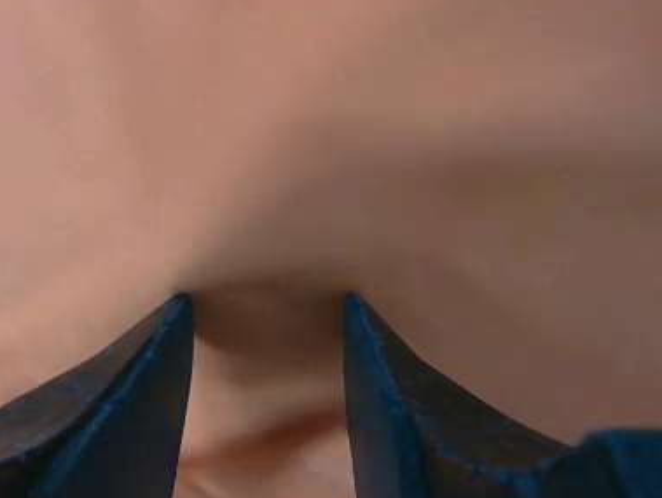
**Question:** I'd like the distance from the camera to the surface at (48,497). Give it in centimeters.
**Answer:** 6.4

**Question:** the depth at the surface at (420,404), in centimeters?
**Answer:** 9.0

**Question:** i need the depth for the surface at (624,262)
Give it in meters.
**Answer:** 0.143

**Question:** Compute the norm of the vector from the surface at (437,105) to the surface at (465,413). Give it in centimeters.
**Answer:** 6.6

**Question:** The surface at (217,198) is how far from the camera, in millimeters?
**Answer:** 143

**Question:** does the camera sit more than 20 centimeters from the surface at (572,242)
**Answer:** No.

